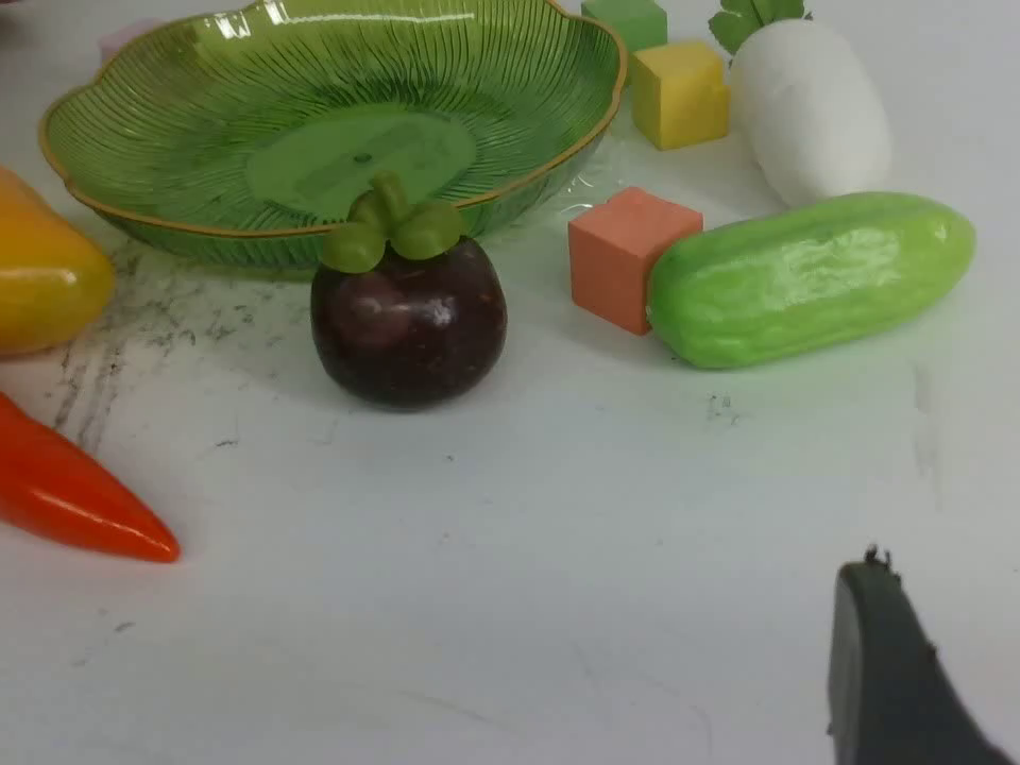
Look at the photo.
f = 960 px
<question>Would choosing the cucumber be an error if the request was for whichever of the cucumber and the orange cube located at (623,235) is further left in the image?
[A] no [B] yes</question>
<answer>[B]</answer>
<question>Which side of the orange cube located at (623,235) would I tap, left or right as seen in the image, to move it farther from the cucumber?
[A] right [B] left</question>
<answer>[A]</answer>
